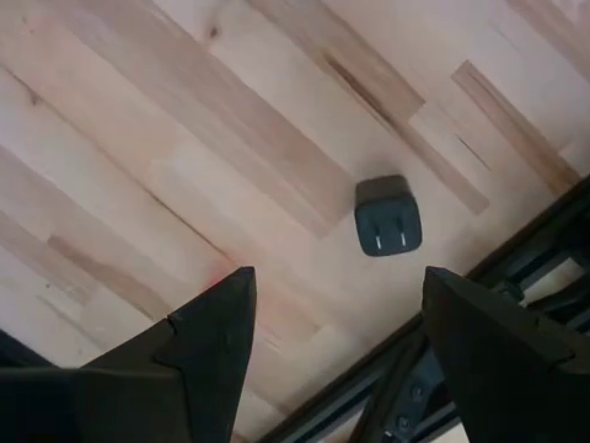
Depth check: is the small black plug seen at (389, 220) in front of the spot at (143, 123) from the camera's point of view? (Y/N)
Y
